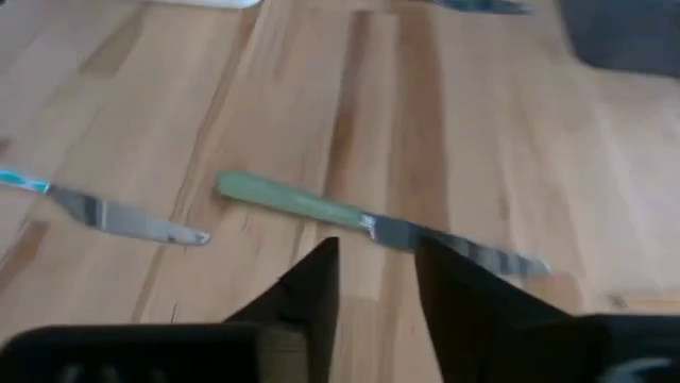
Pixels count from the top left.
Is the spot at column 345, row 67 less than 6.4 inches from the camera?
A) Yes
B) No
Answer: B
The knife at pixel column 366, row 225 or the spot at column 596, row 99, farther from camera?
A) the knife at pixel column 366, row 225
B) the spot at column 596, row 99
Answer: B
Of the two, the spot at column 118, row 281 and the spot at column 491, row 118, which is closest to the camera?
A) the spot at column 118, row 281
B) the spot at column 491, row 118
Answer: A
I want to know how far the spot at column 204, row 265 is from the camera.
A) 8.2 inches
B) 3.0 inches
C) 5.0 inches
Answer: A
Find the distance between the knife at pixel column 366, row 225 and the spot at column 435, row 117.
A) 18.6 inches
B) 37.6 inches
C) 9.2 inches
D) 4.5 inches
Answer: D
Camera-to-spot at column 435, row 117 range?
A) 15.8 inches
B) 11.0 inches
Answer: B
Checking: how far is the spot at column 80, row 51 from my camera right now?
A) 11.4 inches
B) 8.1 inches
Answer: A
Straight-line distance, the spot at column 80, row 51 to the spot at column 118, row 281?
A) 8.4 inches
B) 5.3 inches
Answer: A
